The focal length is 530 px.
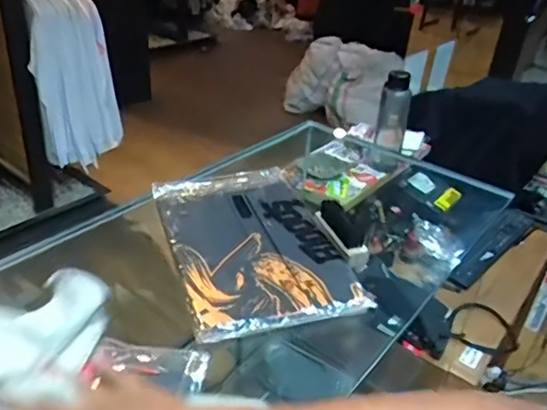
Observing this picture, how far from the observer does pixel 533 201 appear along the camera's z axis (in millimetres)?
1603

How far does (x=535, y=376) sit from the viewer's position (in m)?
1.953

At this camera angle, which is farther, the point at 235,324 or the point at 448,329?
the point at 448,329

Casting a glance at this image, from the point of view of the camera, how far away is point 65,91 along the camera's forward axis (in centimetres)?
232.3

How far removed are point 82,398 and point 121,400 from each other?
3.2 cm

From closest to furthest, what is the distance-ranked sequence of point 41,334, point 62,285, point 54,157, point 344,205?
point 41,334, point 62,285, point 344,205, point 54,157

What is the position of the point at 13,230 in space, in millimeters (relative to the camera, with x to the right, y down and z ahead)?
(-1151, 114, 2334)

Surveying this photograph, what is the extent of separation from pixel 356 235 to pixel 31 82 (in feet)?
6.797

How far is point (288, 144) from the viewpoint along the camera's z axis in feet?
3.640

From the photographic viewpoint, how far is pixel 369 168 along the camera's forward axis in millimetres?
1201

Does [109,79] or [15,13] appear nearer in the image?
[15,13]

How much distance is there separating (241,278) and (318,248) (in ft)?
0.371

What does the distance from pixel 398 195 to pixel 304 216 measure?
75.7 centimetres

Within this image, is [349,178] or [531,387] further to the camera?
[531,387]

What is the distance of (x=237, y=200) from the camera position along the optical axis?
2.386 ft

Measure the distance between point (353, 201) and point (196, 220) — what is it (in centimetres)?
50.6

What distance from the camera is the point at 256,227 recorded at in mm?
683

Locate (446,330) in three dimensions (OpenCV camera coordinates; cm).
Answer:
(36.2, 26.2, 109.8)

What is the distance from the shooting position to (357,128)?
137.0 centimetres

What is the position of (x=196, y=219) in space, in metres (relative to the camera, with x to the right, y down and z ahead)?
(-0.099, 0.019, 0.677)

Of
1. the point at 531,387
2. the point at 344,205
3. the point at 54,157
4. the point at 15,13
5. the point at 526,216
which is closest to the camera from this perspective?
the point at 344,205

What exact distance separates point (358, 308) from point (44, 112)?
7.031 ft

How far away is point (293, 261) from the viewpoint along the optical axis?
627 mm
